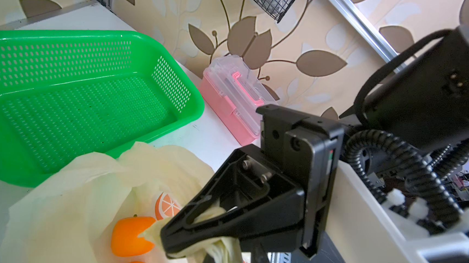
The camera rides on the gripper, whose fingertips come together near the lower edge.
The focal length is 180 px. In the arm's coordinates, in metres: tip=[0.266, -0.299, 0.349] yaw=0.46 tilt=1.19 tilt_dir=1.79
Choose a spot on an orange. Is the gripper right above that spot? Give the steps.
Orange: at (127, 245)
Where the gripper would land: (234, 253)
Error right in the image ~ -0.045 m
Error up in the image ~ 0.048 m
Image right, in the arm's axes = (cos(yaw), sin(yaw)) = (cos(0.46), sin(0.46)) = (0.896, 0.444)
Image up, in the arm's axes = (-sin(yaw), cos(yaw)) = (-0.444, 0.896)
Move = error right * image right + error up * image up = -0.045 * (0.896, 0.444) + 0.048 * (-0.444, 0.896) = (-0.062, 0.023) m
Goal = tip + move = (0.266, -0.299) + (-0.062, 0.023) = (0.204, -0.276) m
Distance to move = sqrt((-0.062)**2 + 0.023**2) = 0.066 m
Lined up (within 0.02 m)? 0.066 >= 0.02, so no
